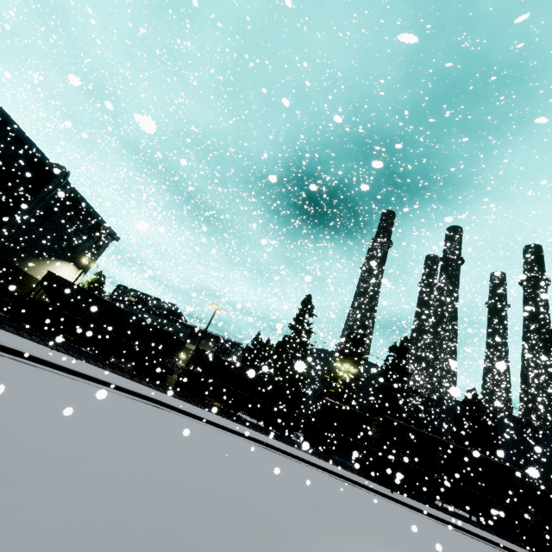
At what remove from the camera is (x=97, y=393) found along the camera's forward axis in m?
3.02

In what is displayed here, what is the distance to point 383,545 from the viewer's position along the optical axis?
603 centimetres

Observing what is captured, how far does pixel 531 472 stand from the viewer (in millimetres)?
2758

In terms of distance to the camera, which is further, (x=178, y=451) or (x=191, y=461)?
(x=178, y=451)

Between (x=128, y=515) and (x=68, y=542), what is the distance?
0.82m

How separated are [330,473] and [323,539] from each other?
42.7 ft

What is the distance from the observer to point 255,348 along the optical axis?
37.0 metres

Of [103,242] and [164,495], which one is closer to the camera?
[164,495]

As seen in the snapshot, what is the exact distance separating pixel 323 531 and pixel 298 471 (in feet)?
24.7

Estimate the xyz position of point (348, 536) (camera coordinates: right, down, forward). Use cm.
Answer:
(148, 526, 559)

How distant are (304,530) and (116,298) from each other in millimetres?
42002

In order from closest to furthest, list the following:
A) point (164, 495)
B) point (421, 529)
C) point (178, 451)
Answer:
point (164, 495), point (178, 451), point (421, 529)

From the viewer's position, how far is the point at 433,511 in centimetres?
1730

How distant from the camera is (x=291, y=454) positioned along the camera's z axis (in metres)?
15.4

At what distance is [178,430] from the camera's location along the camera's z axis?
889 cm

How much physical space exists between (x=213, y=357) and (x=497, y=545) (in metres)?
22.5

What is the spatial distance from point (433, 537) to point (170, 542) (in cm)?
1202

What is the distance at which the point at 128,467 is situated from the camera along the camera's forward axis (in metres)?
4.09

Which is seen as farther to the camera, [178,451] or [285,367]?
[285,367]

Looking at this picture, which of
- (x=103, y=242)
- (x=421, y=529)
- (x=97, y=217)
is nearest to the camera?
(x=421, y=529)

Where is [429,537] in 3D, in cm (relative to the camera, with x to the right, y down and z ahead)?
(538, 915, 965)

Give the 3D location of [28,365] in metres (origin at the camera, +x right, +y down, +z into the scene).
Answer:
(-7.83, 2.82, 8.71)

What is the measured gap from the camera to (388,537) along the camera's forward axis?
22.7ft
